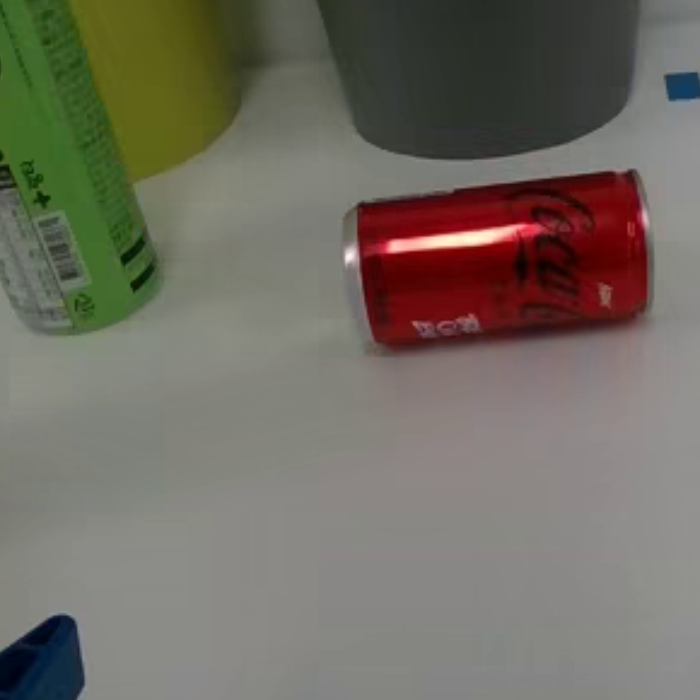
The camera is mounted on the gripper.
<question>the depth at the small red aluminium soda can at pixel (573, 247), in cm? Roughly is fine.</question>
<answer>32 centimeters.</answer>
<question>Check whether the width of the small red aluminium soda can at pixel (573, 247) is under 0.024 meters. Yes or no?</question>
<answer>No.</answer>
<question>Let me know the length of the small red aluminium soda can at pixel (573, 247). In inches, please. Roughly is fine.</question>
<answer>4 inches.</answer>
